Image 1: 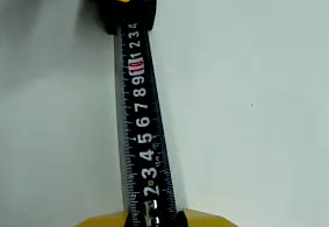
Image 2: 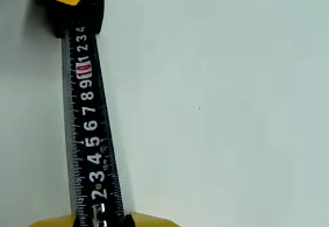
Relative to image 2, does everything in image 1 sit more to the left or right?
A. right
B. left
A
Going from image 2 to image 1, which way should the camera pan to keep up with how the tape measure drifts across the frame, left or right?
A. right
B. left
A
